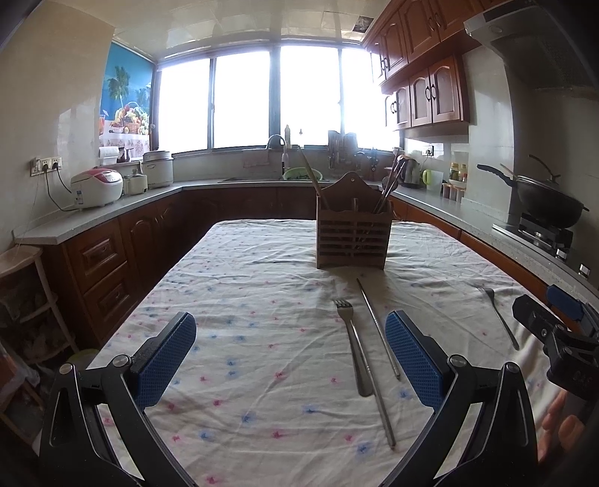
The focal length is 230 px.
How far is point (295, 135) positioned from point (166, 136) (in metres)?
1.429

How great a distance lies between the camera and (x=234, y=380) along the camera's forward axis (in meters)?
0.203

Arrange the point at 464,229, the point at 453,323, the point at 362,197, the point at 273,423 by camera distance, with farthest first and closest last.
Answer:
1. the point at 464,229
2. the point at 362,197
3. the point at 453,323
4. the point at 273,423

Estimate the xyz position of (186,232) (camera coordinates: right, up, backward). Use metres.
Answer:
(-0.783, 0.104, -1.663)

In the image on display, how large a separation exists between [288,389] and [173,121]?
2.663m

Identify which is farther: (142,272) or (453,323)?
(142,272)

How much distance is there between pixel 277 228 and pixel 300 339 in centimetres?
45.4

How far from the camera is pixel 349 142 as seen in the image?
5.932ft

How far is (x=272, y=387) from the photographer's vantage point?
0.198 metres

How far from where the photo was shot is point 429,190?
1.413m

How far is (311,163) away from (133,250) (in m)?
1.599

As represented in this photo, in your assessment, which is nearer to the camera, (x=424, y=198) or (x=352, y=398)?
(x=352, y=398)

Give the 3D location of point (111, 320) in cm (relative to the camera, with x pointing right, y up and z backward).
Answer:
(-82.4, -34.5, -80.1)

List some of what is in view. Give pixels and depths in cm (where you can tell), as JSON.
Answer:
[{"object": "tablecloth", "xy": [261, 337], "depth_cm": 26.8}, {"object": "windows", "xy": [276, 97]}]

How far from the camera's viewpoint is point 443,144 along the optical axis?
4.419 ft

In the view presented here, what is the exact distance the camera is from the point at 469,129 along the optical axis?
814mm

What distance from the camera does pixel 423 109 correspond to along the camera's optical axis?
116.2 cm

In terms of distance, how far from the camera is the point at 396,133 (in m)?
2.001
